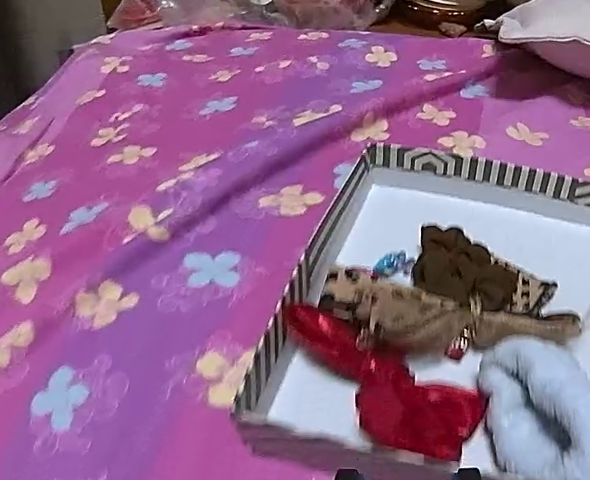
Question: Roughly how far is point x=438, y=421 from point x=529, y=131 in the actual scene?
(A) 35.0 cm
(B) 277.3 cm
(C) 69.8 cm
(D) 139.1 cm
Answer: A

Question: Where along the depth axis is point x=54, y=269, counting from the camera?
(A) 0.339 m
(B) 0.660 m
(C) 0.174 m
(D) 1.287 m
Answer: A

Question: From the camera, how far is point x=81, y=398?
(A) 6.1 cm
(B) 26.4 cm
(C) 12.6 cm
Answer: B

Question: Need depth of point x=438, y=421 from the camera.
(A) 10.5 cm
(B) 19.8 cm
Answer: B

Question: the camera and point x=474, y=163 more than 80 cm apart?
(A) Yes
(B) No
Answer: B

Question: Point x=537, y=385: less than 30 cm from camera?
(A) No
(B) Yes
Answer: B

